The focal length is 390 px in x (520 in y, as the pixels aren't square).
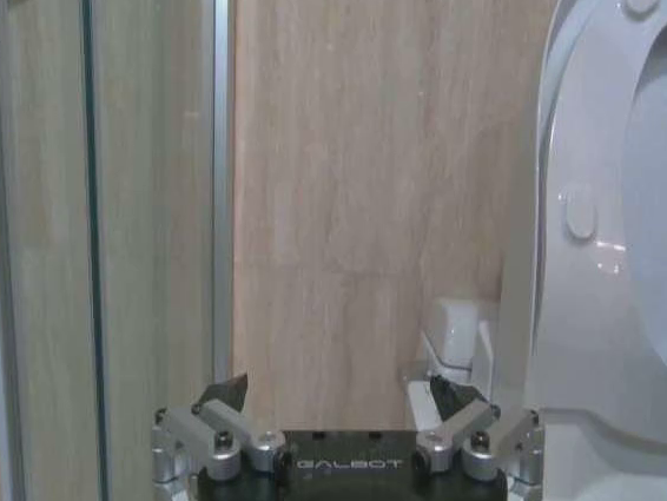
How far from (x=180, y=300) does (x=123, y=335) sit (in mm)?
197

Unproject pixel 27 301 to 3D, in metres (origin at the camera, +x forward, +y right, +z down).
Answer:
(0.347, -0.282, 0.035)

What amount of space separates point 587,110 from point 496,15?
0.38 m

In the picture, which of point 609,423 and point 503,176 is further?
point 503,176

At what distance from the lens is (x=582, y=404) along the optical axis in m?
0.43

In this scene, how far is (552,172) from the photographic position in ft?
1.36

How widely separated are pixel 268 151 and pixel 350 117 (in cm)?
16.7

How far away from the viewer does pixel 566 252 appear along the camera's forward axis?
401 millimetres

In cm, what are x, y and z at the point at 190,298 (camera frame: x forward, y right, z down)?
(68.5, -25.7, 6.5)

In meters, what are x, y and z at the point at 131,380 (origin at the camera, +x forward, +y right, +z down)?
(0.472, -0.253, 0.122)

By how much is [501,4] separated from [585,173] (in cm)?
43.2

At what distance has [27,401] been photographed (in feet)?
1.12

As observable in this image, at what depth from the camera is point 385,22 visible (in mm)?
737

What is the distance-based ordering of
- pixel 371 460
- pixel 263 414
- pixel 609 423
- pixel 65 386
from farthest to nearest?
pixel 263 414, pixel 609 423, pixel 65 386, pixel 371 460

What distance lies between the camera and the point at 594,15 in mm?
445

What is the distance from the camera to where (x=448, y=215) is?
0.76 meters

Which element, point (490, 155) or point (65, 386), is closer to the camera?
point (65, 386)

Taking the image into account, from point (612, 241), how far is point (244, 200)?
0.59 metres

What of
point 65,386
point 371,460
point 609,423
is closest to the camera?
point 371,460

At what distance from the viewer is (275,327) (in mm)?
773

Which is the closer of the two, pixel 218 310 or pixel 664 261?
pixel 664 261

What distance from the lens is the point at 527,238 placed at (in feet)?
1.39

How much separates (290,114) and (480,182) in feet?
1.25
